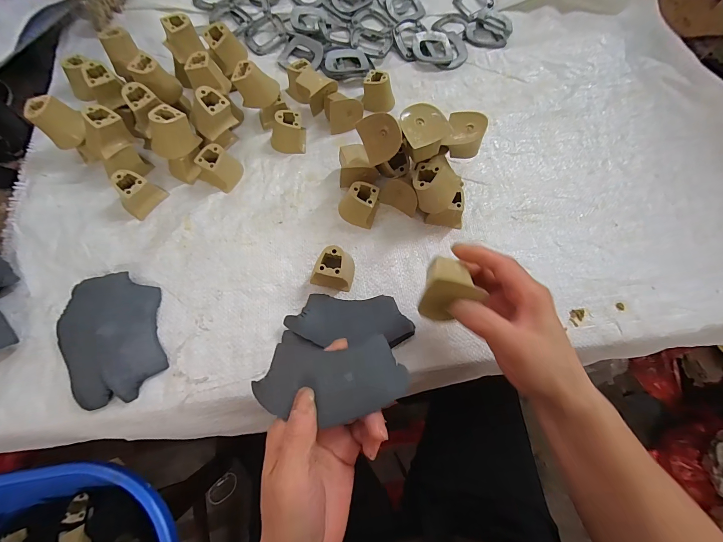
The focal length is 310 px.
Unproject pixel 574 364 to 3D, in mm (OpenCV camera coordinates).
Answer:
(150, 66, 220)

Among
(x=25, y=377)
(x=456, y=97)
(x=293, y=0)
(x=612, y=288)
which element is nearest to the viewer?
(x=25, y=377)

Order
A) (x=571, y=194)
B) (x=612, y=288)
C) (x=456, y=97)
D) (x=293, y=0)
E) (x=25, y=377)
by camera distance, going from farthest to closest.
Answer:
1. (x=293, y=0)
2. (x=456, y=97)
3. (x=571, y=194)
4. (x=612, y=288)
5. (x=25, y=377)

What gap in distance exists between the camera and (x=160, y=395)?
0.954ft

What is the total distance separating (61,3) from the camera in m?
0.421

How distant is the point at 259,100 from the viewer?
1.260ft

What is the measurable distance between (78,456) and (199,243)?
2.274 feet

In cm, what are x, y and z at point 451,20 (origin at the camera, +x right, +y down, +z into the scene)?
(15.0, -41.8, 52.0)

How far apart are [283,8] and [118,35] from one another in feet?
0.809

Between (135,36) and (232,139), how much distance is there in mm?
261

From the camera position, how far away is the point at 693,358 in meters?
0.926

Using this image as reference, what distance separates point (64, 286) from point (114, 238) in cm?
6.7

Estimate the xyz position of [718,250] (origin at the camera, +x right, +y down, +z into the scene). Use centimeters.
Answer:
(42.2, -2.4, 36.9)

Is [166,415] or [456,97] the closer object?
[166,415]

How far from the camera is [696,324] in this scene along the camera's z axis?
0.341 meters

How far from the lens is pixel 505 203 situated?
15.16 inches

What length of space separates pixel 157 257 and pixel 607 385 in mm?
1276

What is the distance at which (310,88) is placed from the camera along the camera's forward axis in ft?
1.260

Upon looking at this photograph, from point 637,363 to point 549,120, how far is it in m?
0.962

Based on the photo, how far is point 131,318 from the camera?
0.308m

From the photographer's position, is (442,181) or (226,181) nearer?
(442,181)

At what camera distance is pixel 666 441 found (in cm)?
92.2

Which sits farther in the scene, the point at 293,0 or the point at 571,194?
the point at 293,0
